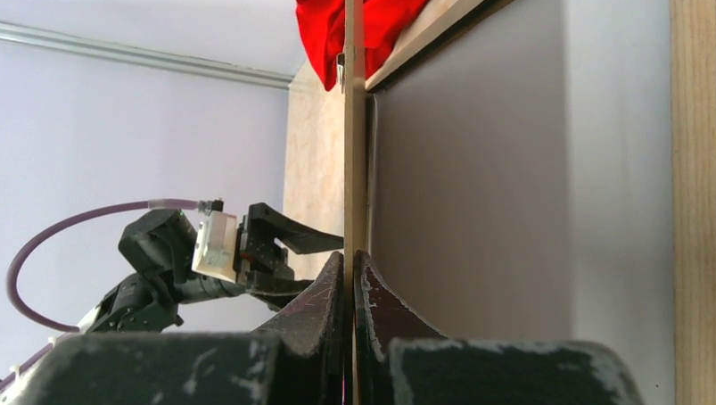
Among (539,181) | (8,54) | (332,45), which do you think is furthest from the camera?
(8,54)

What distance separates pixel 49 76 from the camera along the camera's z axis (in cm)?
80.7

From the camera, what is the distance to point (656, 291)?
16.1 centimetres

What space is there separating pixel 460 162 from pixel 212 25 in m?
0.647

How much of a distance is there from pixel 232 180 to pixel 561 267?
0.847 metres

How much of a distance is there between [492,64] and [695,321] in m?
0.191

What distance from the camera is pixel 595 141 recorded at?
0.192 metres

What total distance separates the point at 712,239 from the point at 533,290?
0.093m

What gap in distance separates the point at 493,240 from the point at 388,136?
0.196 m

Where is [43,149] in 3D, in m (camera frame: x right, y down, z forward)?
(-0.652, -0.110, 0.797)

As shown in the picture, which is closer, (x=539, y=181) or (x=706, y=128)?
(x=706, y=128)

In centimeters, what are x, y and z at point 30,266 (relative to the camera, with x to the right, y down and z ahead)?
(-66.6, 13.0, 78.1)

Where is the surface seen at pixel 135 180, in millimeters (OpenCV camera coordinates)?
(-497, -49, 859)

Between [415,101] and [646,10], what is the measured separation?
0.207m

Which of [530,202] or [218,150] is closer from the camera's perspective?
[530,202]

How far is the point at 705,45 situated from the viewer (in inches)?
5.79

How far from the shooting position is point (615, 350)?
6.89 inches

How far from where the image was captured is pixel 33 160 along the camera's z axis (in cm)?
79.1

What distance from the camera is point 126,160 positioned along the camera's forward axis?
0.854m

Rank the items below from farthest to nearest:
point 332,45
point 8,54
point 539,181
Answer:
point 8,54 > point 332,45 > point 539,181

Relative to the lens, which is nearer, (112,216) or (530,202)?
(530,202)

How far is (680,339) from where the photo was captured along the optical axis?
14.9 cm

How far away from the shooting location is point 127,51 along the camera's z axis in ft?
2.771
